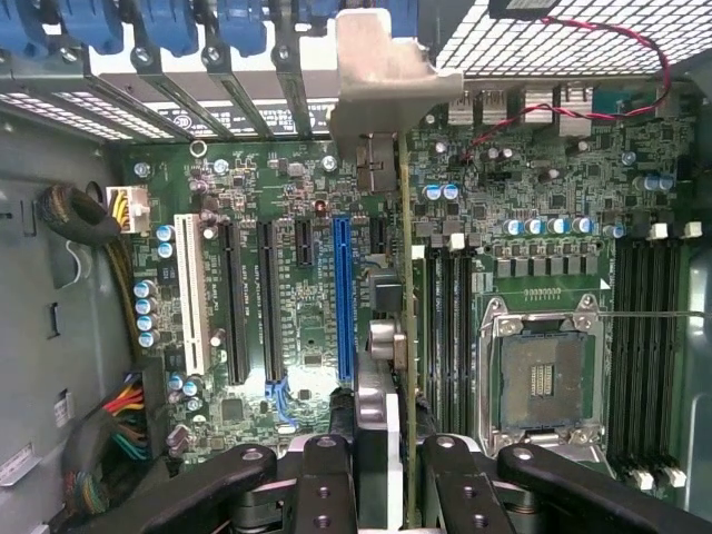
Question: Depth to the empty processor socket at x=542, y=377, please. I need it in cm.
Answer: The depth is 25.9 cm.

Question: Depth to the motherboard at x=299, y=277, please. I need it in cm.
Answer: The depth is 24.4 cm.

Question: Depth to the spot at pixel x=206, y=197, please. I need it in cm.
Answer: The depth is 23.6 cm.

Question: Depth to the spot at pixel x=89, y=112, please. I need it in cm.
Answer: The depth is 16.7 cm.

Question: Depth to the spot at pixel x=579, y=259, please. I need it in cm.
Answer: The depth is 24.6 cm.

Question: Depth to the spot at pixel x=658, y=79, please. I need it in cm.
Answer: The depth is 21.1 cm.

